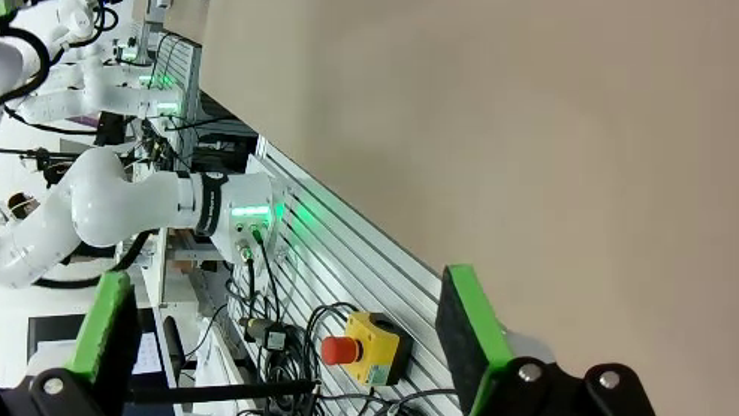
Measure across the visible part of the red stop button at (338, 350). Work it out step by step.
Real size ≈ 5.2 cm
Opposite edges: (320, 350), (362, 350)
Size in the image = 362 - 320 = 42 px
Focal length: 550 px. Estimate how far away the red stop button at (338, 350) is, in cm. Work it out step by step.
Depth = focal length × real size / size in the image = 550 × 5.2 / 42 = 68.1 cm
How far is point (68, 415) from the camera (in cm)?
8.6
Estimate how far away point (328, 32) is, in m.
0.622
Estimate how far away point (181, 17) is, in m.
2.401
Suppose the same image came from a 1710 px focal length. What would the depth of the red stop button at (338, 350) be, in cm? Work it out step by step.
Depth = focal length × real size / size in the image = 1710 × 5.2 / 42 = 211.7 cm
